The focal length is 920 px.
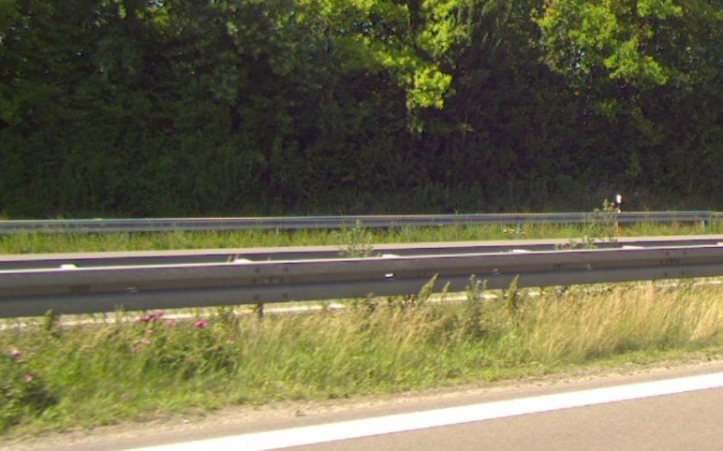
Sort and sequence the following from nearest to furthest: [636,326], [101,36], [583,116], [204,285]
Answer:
1. [204,285]
2. [636,326]
3. [101,36]
4. [583,116]

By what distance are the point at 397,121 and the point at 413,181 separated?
2.17 meters

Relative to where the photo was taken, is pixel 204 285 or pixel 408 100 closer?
pixel 204 285

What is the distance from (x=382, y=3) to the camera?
103ft

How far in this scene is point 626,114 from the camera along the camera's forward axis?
3563 cm

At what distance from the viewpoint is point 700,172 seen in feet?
124

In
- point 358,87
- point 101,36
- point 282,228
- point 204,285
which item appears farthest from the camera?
point 358,87

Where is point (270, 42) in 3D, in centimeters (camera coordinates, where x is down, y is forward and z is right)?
(-561, 2962, -283)

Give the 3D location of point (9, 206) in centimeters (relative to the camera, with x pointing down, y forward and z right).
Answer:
(-58, 2743, -974)

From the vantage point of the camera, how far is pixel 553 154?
35672 millimetres

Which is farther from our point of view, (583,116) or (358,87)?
(583,116)

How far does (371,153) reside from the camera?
31.7m

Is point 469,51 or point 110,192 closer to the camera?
point 110,192

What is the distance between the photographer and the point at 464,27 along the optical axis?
3113cm

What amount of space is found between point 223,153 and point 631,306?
2286 centimetres

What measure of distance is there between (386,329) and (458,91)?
26.4 meters

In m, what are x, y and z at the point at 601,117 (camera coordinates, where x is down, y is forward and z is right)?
(-4.13, 35.78, 9.63)

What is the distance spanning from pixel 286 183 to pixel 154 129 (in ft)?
14.4

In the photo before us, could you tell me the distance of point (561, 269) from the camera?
8200 mm

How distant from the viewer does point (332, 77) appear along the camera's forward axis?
31.2 metres

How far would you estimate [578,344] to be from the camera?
7.18 metres

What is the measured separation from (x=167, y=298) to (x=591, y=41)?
31.4m

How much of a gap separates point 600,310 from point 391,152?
2463cm
